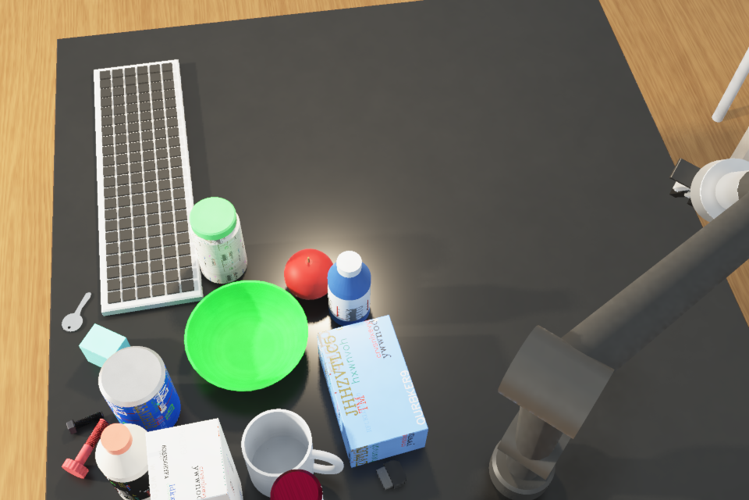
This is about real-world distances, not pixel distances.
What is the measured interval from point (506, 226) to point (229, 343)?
1.369ft

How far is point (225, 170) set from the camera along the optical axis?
1.254 m

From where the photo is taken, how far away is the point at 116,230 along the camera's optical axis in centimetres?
117.6

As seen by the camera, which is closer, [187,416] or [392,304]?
[187,416]

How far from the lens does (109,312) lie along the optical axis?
111.4 centimetres

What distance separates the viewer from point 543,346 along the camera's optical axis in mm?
590

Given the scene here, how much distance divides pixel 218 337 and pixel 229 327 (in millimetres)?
20

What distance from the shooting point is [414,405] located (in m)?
1.000

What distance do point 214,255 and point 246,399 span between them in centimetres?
18.4

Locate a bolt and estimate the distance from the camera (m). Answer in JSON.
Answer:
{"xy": [85, 452], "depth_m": 1.004}

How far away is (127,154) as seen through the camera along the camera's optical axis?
124.8cm

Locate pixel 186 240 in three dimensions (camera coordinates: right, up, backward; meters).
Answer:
(-0.256, 0.013, -1.167)

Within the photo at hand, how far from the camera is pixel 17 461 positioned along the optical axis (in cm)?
173.9

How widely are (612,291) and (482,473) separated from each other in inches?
12.45

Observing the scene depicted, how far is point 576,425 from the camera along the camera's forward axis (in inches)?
22.72

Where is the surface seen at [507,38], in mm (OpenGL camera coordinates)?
(219, 347, -1412)

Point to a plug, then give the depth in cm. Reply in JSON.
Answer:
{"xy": [392, 475], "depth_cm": 100.8}

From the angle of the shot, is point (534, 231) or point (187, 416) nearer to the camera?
point (187, 416)

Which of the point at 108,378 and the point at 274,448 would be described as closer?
the point at 108,378
